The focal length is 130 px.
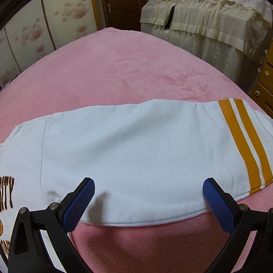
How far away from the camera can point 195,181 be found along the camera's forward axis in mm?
118

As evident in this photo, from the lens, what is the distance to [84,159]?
15.0cm

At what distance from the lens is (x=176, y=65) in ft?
0.866

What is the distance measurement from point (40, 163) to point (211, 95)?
0.308 metres

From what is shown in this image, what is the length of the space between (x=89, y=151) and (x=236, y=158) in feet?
0.598

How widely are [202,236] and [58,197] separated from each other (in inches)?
6.45

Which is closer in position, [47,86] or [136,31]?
[47,86]

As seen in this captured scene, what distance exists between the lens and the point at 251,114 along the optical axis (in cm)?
14.2

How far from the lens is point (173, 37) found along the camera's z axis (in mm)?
861

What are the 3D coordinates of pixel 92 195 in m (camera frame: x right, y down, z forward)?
(-0.041, 0.053, 0.104)

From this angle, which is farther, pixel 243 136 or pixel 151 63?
pixel 151 63

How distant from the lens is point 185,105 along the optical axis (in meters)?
0.181

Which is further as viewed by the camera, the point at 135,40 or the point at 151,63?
the point at 135,40

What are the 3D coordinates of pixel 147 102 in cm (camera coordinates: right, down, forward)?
(1.6, -5.2, 19.0)

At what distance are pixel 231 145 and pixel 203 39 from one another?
92.1cm

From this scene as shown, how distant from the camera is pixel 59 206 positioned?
0.066 metres

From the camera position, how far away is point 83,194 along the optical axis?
3.48 inches
